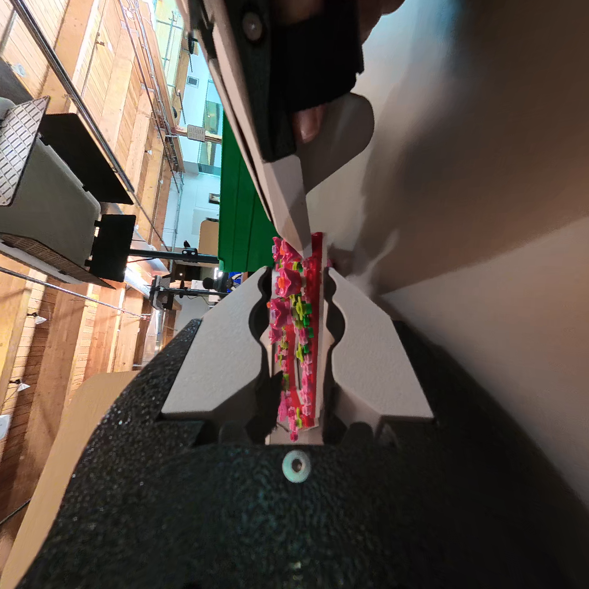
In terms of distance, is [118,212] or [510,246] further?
[118,212]

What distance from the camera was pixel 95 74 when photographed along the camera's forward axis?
13.930ft

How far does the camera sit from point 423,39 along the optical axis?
116 mm

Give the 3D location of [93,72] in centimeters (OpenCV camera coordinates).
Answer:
(-337.8, -372.4, 415.2)

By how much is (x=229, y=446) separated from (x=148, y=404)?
2.7cm

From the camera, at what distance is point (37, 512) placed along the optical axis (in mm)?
411

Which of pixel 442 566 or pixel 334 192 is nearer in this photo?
pixel 442 566

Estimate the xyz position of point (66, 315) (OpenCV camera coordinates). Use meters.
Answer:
(-3.515, 0.319, 3.808)

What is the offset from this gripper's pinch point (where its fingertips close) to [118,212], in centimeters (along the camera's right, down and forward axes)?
(-236.8, -109.1, 318.0)

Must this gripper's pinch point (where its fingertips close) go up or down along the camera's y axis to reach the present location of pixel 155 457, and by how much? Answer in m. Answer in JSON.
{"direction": "down", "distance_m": 0.051}

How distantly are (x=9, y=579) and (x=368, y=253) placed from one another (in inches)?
27.13

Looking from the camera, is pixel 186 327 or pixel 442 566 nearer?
pixel 442 566

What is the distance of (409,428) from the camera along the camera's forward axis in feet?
0.198

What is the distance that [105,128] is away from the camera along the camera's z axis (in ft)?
14.845

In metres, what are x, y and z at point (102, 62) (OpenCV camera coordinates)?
(-3.421, -4.131, 4.399)

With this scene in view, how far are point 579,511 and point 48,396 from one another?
524.6 centimetres

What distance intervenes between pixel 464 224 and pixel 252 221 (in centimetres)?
34.9

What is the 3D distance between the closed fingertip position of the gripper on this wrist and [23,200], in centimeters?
50.8

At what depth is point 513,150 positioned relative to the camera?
73 mm

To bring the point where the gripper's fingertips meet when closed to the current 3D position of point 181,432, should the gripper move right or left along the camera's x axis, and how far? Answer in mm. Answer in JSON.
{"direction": "left", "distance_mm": 27}

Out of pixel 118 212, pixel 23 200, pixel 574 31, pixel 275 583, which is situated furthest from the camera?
pixel 118 212

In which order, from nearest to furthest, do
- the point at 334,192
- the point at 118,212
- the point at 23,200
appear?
the point at 334,192
the point at 23,200
the point at 118,212

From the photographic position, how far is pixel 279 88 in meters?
0.086

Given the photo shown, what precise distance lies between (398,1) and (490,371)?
152 millimetres

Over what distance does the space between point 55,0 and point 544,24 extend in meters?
5.940

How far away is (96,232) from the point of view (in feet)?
1.933

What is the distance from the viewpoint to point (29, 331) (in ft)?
10.888
